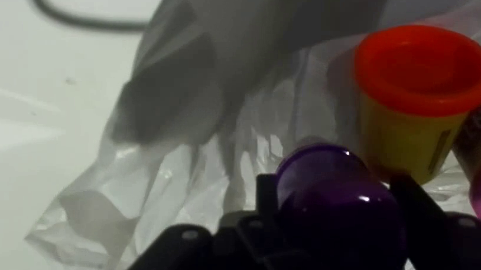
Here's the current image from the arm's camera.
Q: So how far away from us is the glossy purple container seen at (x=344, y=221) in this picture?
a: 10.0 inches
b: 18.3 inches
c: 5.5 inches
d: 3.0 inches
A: c
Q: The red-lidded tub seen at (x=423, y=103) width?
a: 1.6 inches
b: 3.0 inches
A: a
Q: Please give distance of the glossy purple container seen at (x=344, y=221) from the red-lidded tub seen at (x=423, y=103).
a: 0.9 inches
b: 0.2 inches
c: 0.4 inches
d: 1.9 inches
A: d
